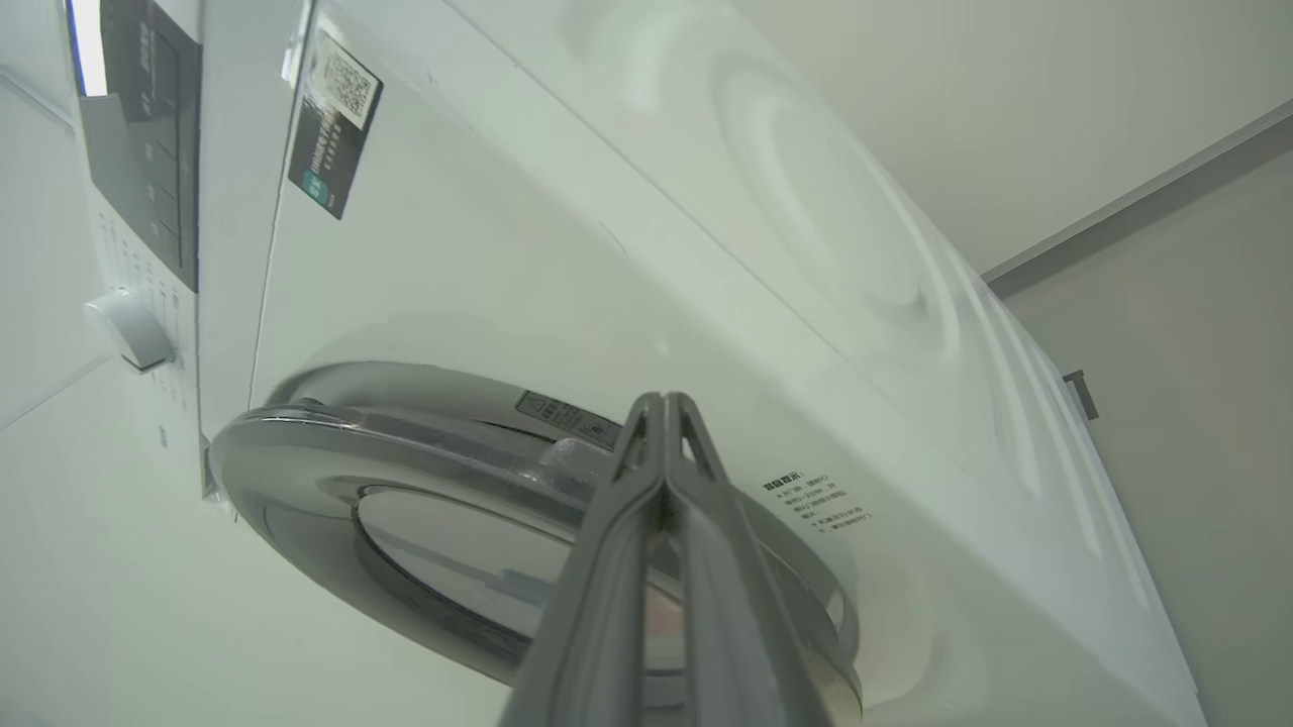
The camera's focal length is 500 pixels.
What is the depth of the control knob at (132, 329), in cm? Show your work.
Physical size ~ 2.8 cm
Endpoints: (111, 345), (152, 315)
Apparent size = sqrt((152 - 111)**2 + (345 - 315)**2) = 51 px
Distance = focal length * physical size / apparent size = 500 * 2.8 / 51 = 27.5 cm
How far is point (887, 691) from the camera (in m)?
0.36
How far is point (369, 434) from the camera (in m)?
0.22
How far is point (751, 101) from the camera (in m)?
0.31
